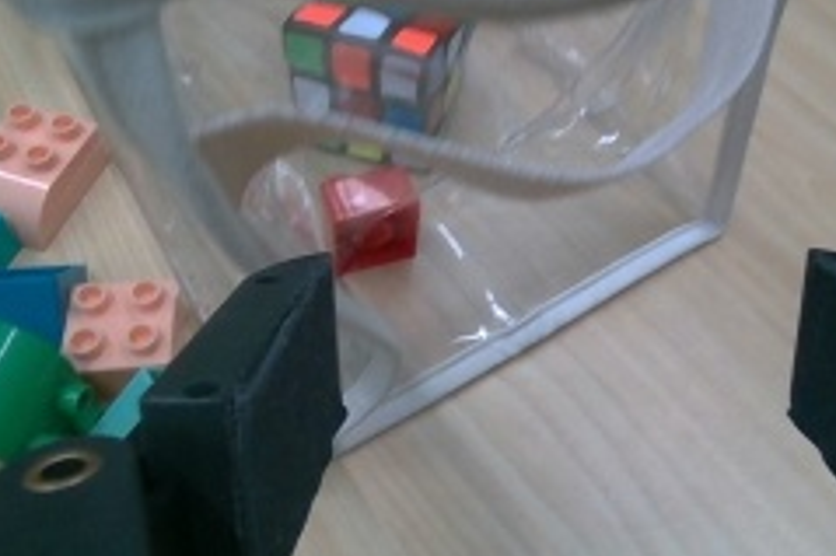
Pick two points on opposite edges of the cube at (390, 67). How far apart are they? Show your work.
Real size ≈ 6.3 cm
Opposite edges: (286, 50), (455, 79)
Apparent size = √((455 − 286)² + (79 − 50)²) = 171 px
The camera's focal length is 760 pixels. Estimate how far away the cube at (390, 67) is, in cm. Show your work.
Distance from the camera = focal length × real size / apparent size = 760 × 6.3 / 171 = 28.0 cm
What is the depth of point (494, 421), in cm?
25.6
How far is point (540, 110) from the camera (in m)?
0.347
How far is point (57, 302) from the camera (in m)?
0.229
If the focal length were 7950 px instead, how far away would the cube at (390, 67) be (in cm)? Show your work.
Distance from the camera = focal length × real size / apparent size = 7950 × 6.3 / 171 = 292.9 cm
